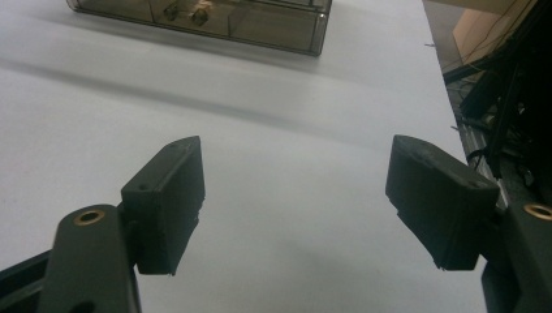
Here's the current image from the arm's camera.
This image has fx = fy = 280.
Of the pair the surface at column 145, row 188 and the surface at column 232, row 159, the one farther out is the surface at column 232, row 159.
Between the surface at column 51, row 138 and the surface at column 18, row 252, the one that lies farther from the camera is the surface at column 51, row 138.
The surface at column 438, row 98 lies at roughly 22.3 cm from the camera.
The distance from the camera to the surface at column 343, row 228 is 14.2 cm.
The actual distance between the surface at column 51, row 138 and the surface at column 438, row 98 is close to 26.9 cm.
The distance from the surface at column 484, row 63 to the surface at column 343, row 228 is 132.3 cm.
